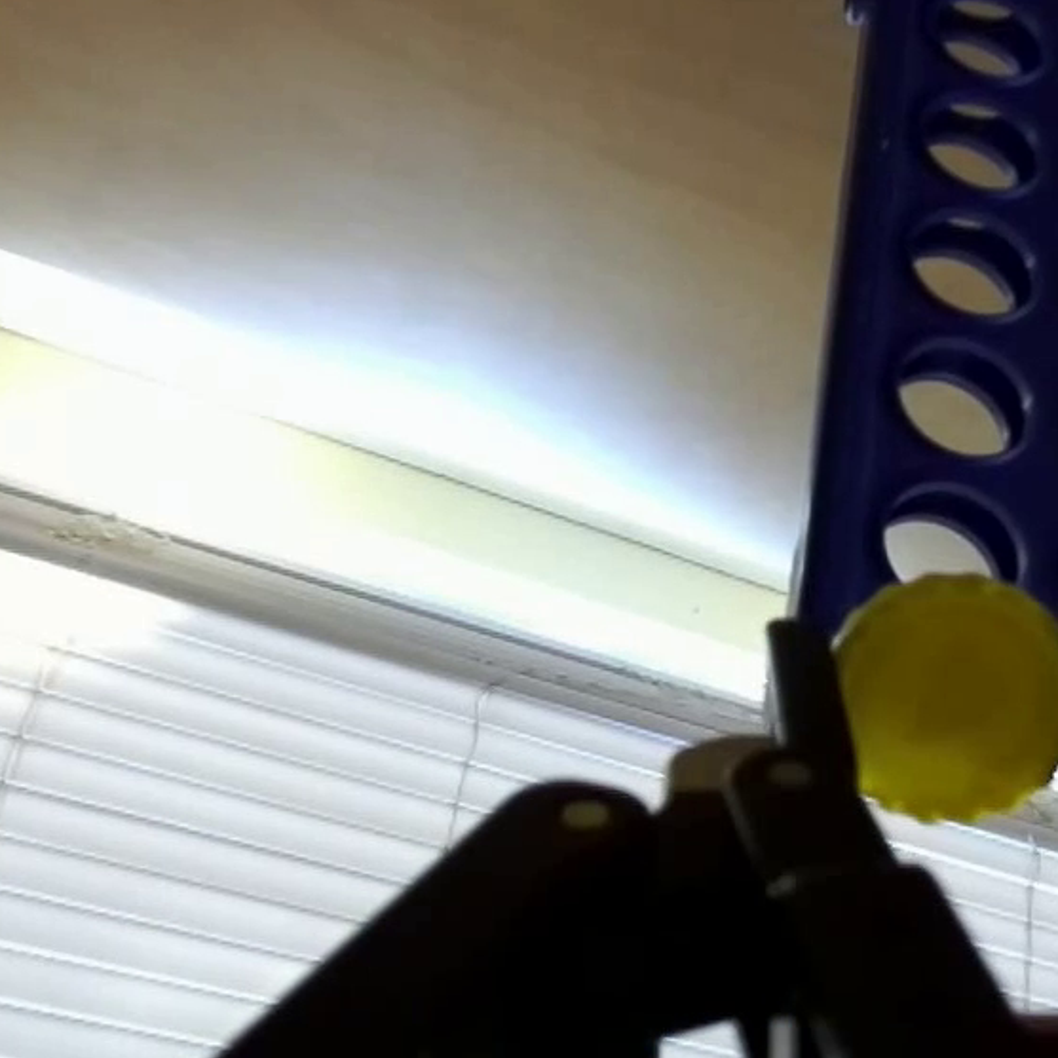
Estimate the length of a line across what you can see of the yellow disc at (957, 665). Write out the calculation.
Physical size ≈ 2.8 cm
Endpoints: (941, 573), (985, 818)
Size in pixels = √((985 − 941)² + (818 − 573)²) = 249 px
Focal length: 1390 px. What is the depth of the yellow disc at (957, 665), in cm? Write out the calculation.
Depth = focal length × physical size / size in pixels = 1390 × 2.8 / 249 = 15.6 cm
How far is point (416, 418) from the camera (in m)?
0.678
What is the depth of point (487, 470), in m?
0.717
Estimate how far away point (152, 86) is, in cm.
49.4
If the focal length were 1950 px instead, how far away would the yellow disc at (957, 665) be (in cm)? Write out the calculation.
Depth = focal length × physical size / size in pixels = 1950 × 2.8 / 249 = 21.9 cm
